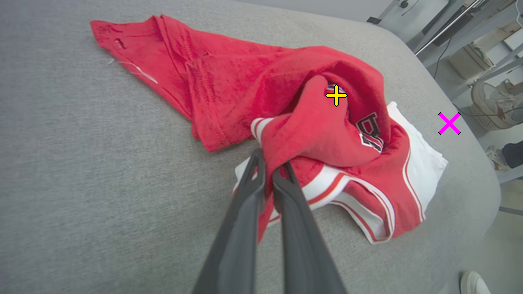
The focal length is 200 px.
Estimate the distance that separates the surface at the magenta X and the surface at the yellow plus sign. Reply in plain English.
Around 391 millimeters.

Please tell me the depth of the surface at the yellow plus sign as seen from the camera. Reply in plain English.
Approximately 151 millimeters.

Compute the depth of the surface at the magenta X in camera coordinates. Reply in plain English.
380 millimeters.

